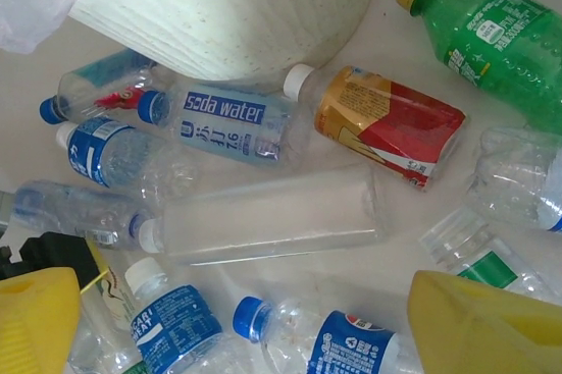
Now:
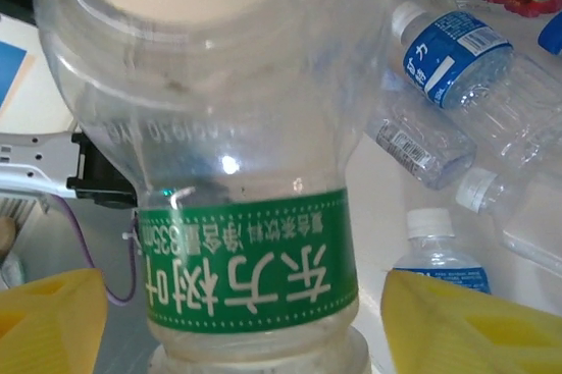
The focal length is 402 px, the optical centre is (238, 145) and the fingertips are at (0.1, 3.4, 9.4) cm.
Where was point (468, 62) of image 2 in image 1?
[102, 146]
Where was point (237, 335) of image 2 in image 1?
out of view
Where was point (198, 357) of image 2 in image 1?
out of view
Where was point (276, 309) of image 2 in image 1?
out of view
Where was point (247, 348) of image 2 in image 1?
out of view
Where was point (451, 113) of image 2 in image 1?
[116, 189]
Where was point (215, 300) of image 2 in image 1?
out of view
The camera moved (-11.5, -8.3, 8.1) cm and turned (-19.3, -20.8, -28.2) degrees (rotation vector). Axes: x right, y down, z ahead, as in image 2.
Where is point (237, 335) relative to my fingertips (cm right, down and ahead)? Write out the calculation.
In image 1: out of view, so can't triangulate
Depth ≈ 7.7 cm
Right of the camera = (x - centre x) * depth / focal length = (237 - 238) * 7.7 / 402 = 0.0 cm
Down from the camera = (y - centre y) * depth / focal length = (335 - 145) * 7.7 / 402 = 3.6 cm
Offset = (right, down, depth) - fingertips = (0.0, 3.6, 7.7) - (0.1, 3.4, 9.4) = (-0.1, 0.2, -1.7) cm
Between the fingers? yes
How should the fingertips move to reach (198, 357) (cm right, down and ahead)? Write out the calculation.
In image 1: out of view, so can't triangulate
Depth ≈ 8.0 cm
Right of the camera = (x - centre x) * depth / focal length = (198 - 238) * 8.0 / 402 = -0.8 cm
Down from the camera = (y - centre y) * depth / focal length = (357 - 145) * 8.0 / 402 = 4.2 cm
Offset = (right, down, depth) - fingertips = (-0.8, 4.2, 8.0) - (0.1, 3.4, 9.4) = (-0.9, 0.8, -1.4) cm
Between the fingers? yes
